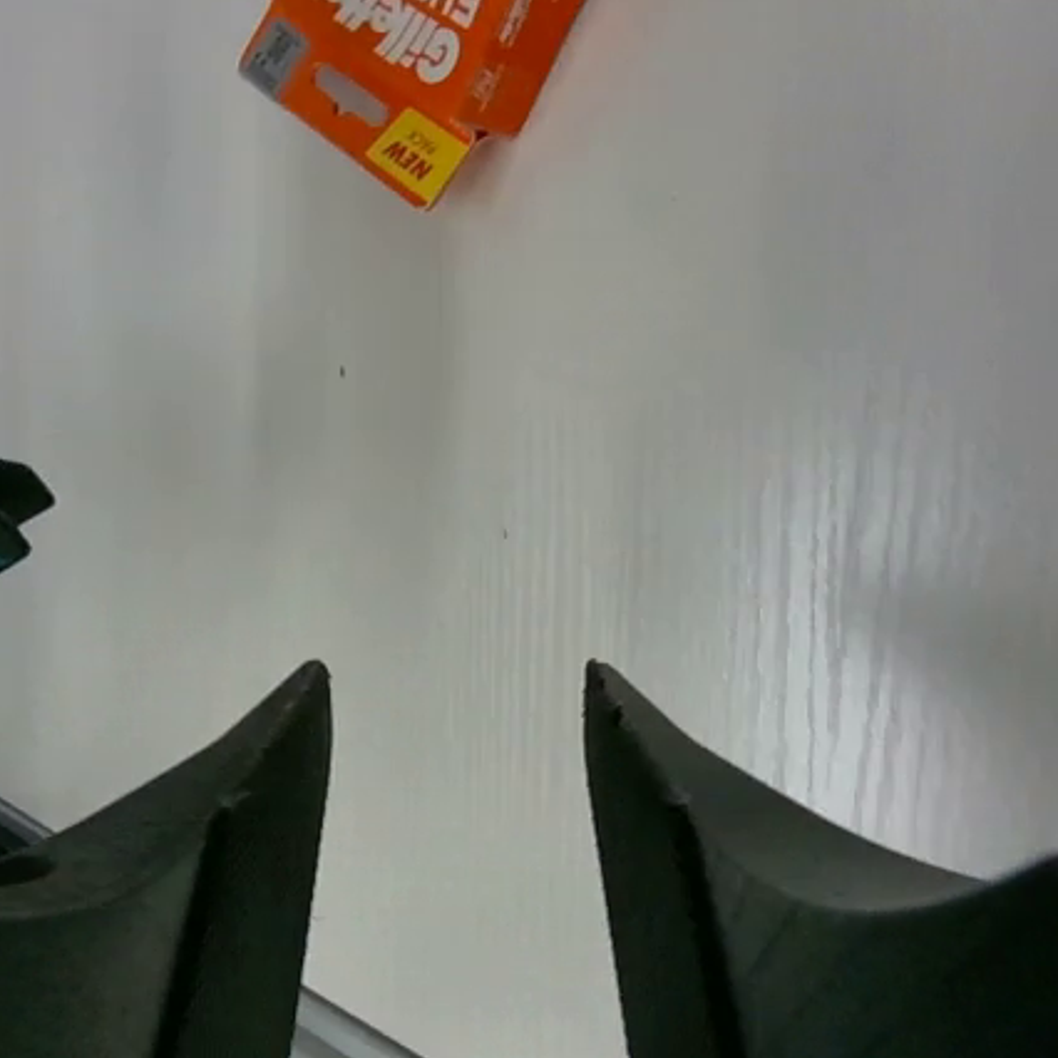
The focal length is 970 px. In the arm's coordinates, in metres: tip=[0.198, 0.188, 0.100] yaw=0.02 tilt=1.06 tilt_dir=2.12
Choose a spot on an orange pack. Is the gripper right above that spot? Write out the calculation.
Orange pack: at (411, 58)
Going straight down, the gripper lands at: (732, 638)
Gap right in the image ~ -0.073 m
Gap up in the image ~ 0.144 m
Image right, in the arm's axes = (cos(yaw), sin(yaw)) = (cos(0.02), sin(0.02)) = (1.000, 0.020)
Image up, in the arm's axes = (-sin(yaw), cos(yaw)) = (-0.020, 1.000)
Move = gap right * image right + gap up * image up = -0.073 * (1.000, 0.020) + 0.144 * (-0.020, 1.000) = (-0.076, 0.143) m
New position = tip + move = (0.198, 0.188) + (-0.076, 0.143) = (0.122, 0.331) m
Distance to move = sqrt((-0.076)**2 + 0.143**2) = 0.162 m
Lined up (within 0.02 m)? 0.162 >= 0.02, so no
